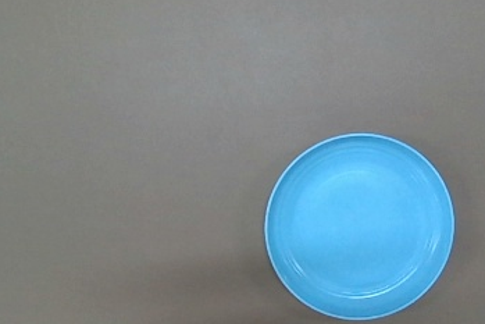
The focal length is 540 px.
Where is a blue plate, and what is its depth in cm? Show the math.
Location: (359, 217)
Opposite edges: (266, 226), (453, 226)
Apparent size = 453 - 266 = 187 px
True size ~ 19.6 cm
Distance = focal length * true size / apparent size = 540 * 19.6 / 187 = 56.6 cm
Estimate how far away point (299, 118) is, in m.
0.57
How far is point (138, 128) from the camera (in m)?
0.57
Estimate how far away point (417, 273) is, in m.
0.58
